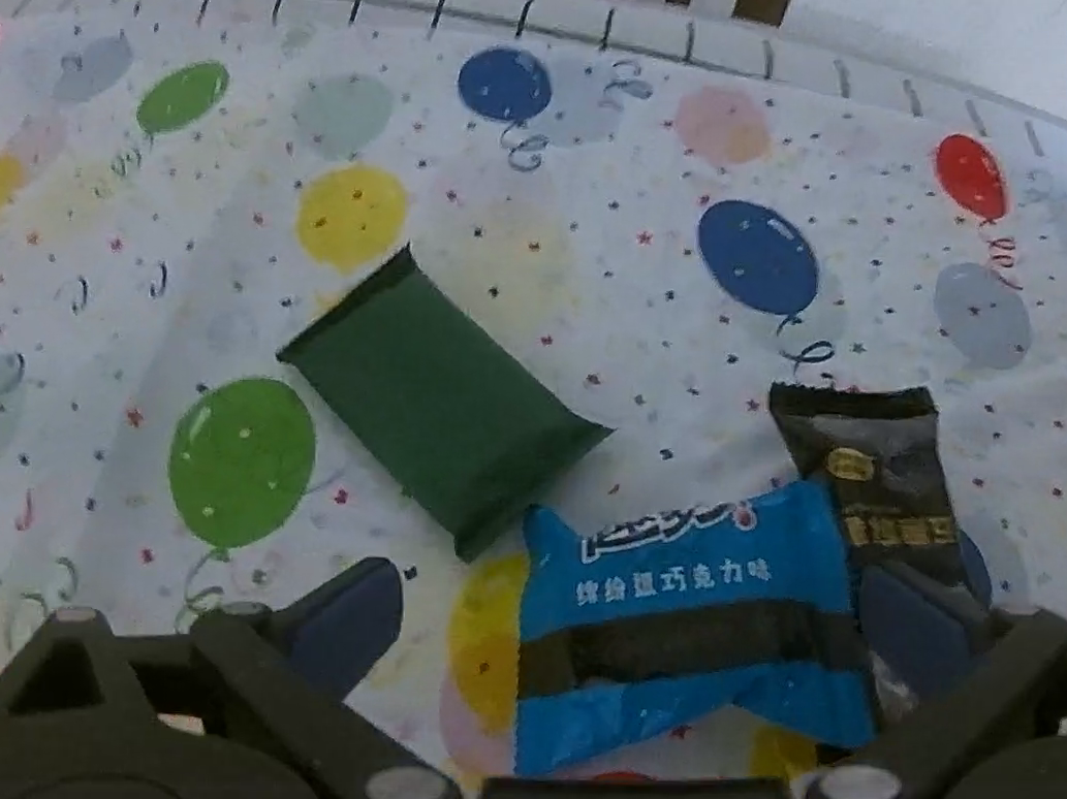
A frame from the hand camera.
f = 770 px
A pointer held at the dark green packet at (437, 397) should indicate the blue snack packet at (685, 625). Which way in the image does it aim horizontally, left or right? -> Right.
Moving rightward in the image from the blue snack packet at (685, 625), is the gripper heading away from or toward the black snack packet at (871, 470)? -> Toward.
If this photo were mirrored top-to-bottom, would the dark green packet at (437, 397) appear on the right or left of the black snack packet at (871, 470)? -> Left.
